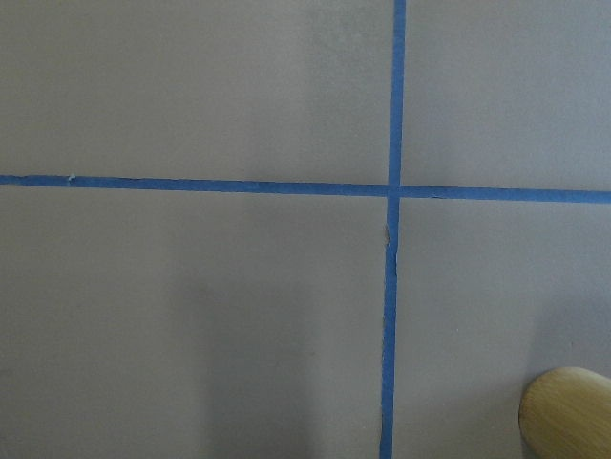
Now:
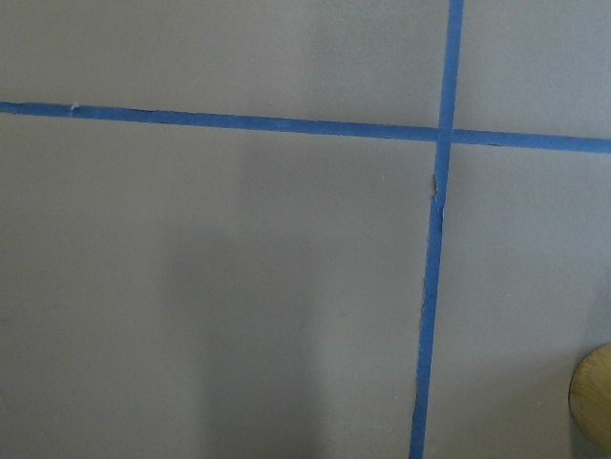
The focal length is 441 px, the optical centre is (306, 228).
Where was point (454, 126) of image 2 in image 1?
[402, 183]
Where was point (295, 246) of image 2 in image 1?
[268, 293]
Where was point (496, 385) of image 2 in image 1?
[453, 413]
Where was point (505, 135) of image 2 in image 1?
[446, 189]
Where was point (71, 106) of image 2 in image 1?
[68, 177]
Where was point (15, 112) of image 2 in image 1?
[19, 184]
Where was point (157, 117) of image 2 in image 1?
[143, 184]
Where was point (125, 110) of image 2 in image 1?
[116, 179]
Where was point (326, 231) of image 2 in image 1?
[294, 279]
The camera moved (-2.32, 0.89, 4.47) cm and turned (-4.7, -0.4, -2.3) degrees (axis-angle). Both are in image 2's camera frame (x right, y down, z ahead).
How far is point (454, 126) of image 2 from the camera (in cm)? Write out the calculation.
Match in image 1: (402, 183)
Lens distortion: small
With the camera's turn undone = (402, 183) rotated by (4.7, 0.4, 2.3) degrees = (409, 150)
Parallax in x = 409 - 454 = -45 px
Pixels from centre = 409 - 306 = 103 px
Depth = (focal length × move right - pixels from centre × move ahead) / parallax = (441 × (-2.32) - 103 × 4.47) / (-45) = (-1023.12 - 460.41) / (-45) = -1483.53 / (-45) = 33.0 cm
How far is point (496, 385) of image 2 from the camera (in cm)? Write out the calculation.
Match in image 1: (453, 413)
Lens distortion: small
With the camera's turn undone = (453, 413) rotated by (4.7, 0.4, 2.3) degrees = (445, 378)
Parallax in x = 445 - 496 = -51 px
Pixels from centre = 445 - 306 = 139 px
Depth = (focal length × move right - pixels from centre × move ahead) / parallax = (441 × (-2.32) - 139 × 4.47) / (-51) = (-1023.12 - 621.33) / (-51) = -1644.45 / (-51) = 32.2 cm
